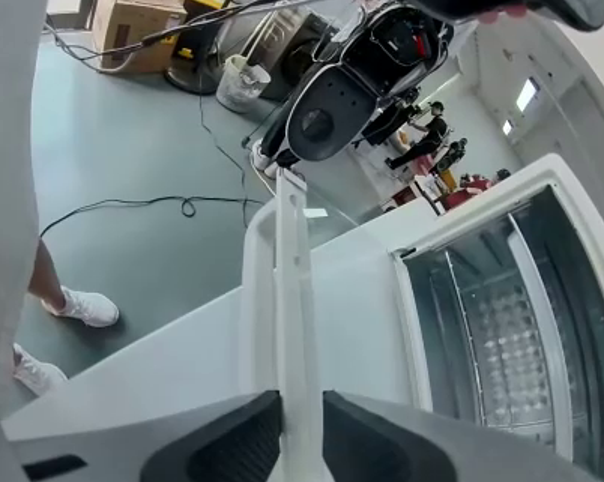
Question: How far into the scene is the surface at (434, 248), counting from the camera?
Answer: 0.28 m.

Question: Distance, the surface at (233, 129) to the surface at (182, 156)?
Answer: 0.50 m.

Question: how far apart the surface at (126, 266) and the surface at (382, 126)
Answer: 4.36 m.

